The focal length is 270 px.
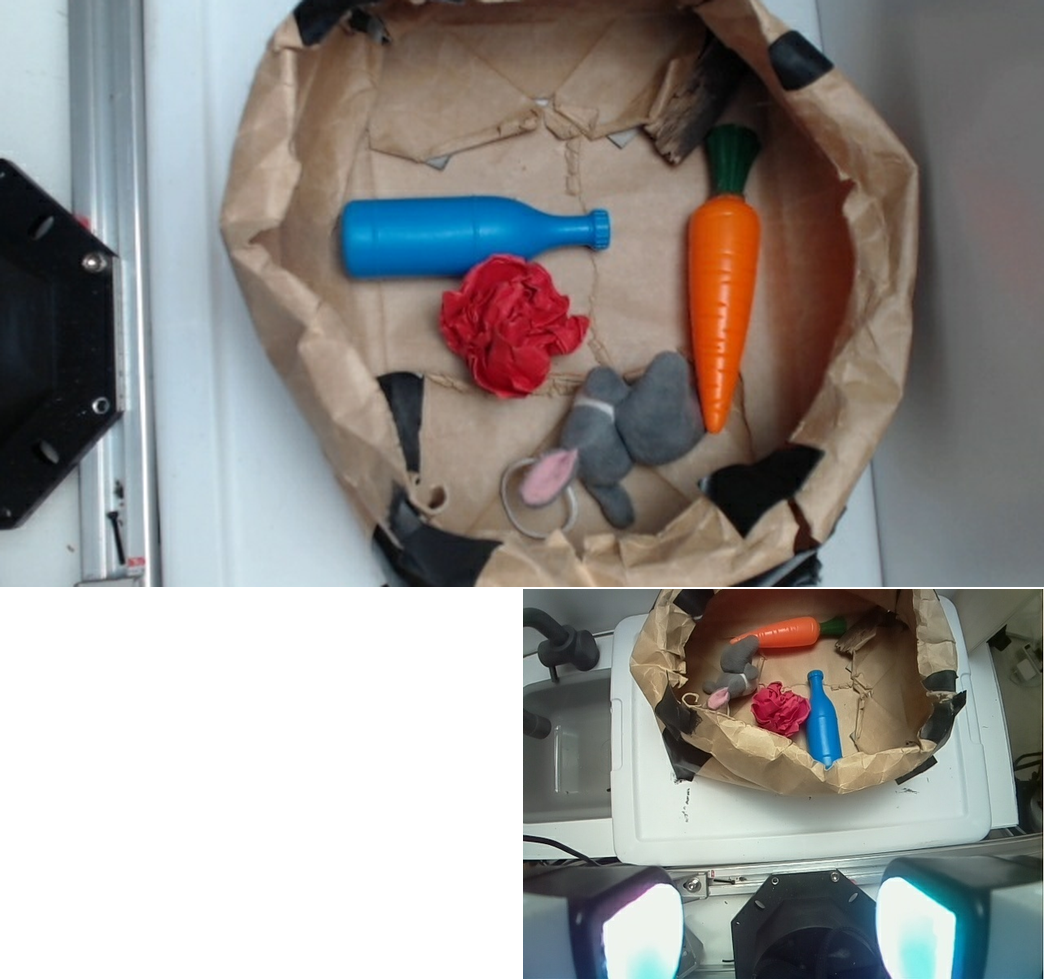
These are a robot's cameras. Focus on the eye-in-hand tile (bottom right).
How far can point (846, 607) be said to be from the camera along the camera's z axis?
310 millimetres

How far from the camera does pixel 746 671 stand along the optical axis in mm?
295

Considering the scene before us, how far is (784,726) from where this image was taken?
0.283 metres

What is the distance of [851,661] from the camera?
0.317 m

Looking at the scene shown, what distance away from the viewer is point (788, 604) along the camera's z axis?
0.313 meters

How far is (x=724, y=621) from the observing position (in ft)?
1.062

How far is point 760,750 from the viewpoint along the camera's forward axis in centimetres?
19.9

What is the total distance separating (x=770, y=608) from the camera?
31.5cm

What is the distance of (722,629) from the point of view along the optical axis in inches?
12.85
